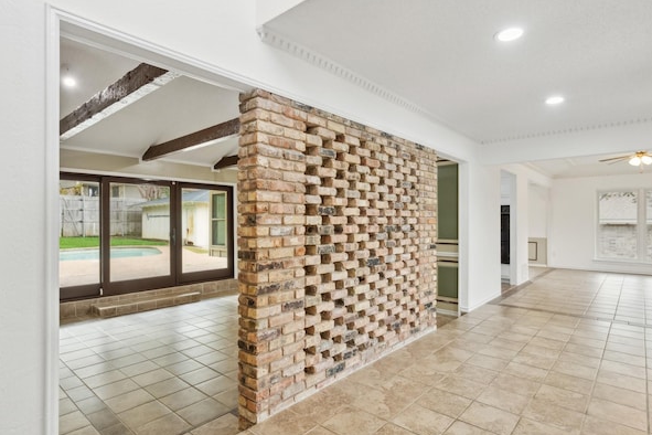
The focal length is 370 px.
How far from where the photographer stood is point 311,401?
249cm

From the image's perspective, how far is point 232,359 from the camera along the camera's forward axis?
138 inches

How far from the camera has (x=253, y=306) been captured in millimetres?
2191

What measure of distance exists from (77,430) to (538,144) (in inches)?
211

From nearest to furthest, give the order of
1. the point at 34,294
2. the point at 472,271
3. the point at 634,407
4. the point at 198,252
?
the point at 34,294
the point at 634,407
the point at 472,271
the point at 198,252

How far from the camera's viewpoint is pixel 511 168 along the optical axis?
643cm

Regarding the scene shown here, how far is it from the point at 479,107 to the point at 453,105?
277 mm

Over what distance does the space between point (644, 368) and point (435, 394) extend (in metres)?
1.96

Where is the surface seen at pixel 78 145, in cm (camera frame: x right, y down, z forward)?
(-337, -99, 507)

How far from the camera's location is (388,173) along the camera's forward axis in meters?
3.40

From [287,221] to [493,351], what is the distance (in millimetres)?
2457

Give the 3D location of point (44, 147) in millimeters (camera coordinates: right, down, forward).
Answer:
(-1086, -271, 1437)

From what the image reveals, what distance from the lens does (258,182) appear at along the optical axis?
2.19m

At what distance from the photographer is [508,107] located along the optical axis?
3584mm

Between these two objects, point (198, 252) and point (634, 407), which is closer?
point (634, 407)

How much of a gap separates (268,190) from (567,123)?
3678mm

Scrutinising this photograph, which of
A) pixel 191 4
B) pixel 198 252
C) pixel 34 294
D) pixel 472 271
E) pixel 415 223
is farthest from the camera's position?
pixel 198 252

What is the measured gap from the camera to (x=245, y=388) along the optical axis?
227 centimetres

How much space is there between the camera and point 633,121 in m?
3.91

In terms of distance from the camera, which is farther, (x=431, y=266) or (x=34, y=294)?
(x=431, y=266)

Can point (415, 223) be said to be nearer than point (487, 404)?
No

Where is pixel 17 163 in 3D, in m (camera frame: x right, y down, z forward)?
(-1.14, -0.20, 1.38)

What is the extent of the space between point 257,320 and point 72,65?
295cm
